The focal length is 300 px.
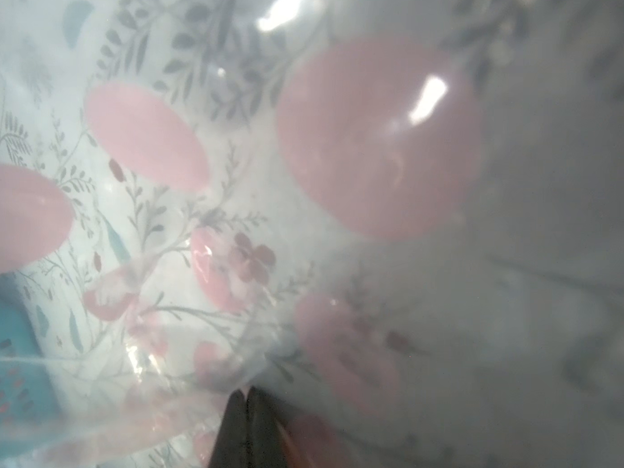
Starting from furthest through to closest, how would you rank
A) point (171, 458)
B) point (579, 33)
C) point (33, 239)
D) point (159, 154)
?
point (33, 239) → point (171, 458) → point (159, 154) → point (579, 33)

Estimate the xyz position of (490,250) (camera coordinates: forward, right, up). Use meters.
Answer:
(0.058, 0.029, -0.003)

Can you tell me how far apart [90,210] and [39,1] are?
7.7 centimetres

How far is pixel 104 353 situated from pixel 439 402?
6.07 inches

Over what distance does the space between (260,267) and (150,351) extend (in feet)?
0.24

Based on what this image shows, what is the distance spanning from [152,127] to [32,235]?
0.14 metres

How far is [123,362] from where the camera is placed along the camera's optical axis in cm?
13.0

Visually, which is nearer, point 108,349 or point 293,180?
point 293,180

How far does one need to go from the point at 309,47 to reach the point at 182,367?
107 mm

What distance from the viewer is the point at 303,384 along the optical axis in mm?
84

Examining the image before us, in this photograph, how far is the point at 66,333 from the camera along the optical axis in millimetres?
165

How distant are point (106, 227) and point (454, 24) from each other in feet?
0.42

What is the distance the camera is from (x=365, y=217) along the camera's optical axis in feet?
0.21

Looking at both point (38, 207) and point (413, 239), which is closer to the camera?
point (413, 239)

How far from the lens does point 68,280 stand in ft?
0.47

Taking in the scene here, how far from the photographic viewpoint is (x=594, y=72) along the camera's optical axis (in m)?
0.05

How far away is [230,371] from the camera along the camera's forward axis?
98 mm

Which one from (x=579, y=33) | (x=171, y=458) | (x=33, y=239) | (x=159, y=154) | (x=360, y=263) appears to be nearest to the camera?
(x=579, y=33)

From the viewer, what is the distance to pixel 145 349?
118 mm

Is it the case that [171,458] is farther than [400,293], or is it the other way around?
[171,458]

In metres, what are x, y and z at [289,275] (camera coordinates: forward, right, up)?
(0.077, -0.006, -0.010)

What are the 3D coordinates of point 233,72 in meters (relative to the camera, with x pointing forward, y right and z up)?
(0.070, -0.019, 0.036)

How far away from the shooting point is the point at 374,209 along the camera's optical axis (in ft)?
0.21
